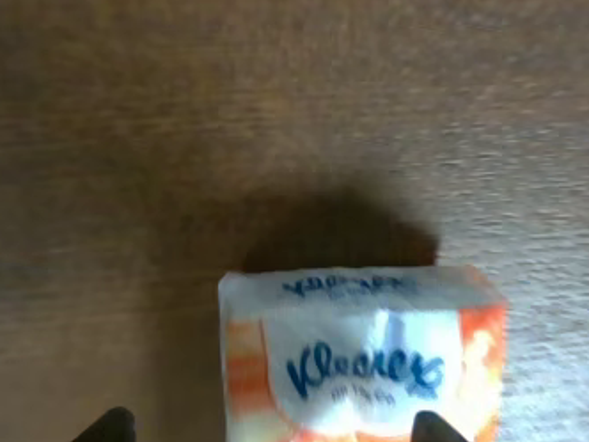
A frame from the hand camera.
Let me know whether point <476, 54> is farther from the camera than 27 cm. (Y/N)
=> N.
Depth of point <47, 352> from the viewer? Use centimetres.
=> Estimated at 11.9 cm.
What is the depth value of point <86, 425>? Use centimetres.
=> Maybe 12.4 cm.
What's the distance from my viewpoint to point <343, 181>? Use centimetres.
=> About 12.1 cm from the camera.
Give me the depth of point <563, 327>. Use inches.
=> Depth: 5.4 in.
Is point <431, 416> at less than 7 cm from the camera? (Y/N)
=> N.
